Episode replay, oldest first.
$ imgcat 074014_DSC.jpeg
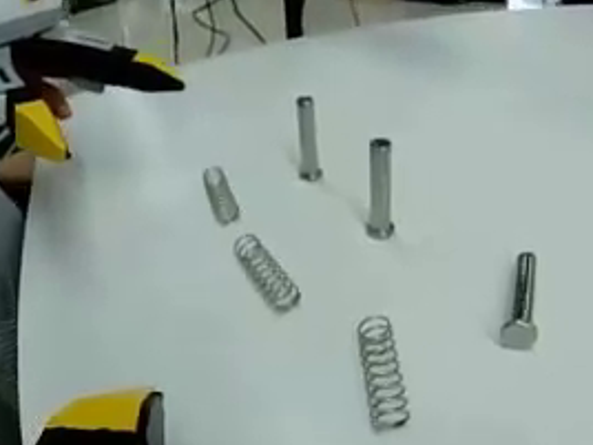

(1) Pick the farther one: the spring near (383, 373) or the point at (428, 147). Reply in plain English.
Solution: The point at (428, 147) is further.
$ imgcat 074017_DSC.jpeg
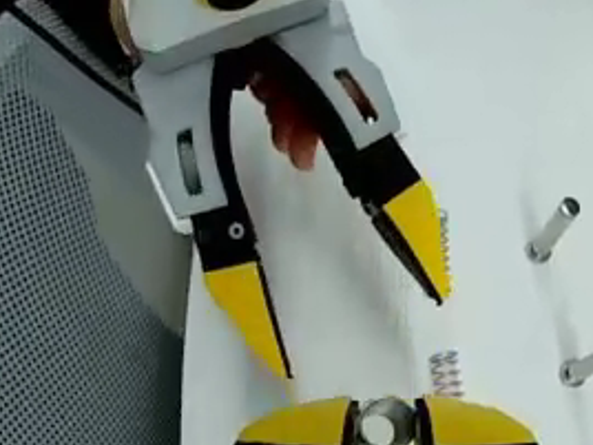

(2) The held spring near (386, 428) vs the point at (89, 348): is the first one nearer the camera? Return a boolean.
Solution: True
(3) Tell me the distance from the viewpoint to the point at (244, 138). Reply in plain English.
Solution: Estimated at 341mm.
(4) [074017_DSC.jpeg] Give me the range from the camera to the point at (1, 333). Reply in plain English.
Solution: I'd estimate 193mm.
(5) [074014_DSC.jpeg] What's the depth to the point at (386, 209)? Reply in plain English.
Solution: 263mm or so.
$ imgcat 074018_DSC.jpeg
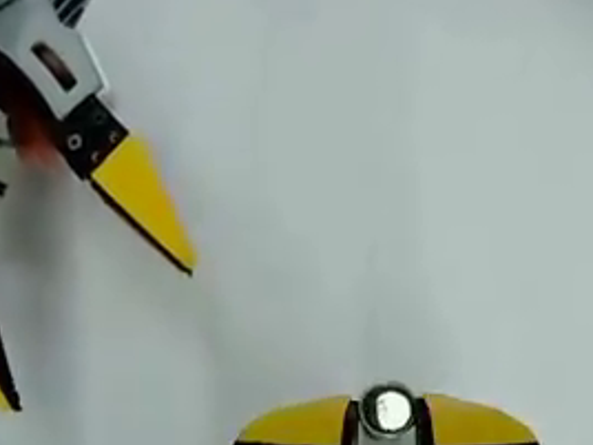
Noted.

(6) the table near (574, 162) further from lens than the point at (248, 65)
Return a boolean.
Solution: False
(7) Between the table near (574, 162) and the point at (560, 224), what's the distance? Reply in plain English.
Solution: They're about 42mm apart.
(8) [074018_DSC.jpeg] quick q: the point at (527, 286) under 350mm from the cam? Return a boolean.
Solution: True
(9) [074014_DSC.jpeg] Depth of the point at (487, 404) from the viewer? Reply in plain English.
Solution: That's 172mm.
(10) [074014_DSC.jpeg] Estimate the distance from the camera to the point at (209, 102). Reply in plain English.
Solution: That's 488mm.
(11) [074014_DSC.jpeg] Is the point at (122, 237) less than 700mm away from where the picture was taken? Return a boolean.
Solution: True
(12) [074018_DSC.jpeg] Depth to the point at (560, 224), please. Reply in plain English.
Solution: Maybe 203mm.
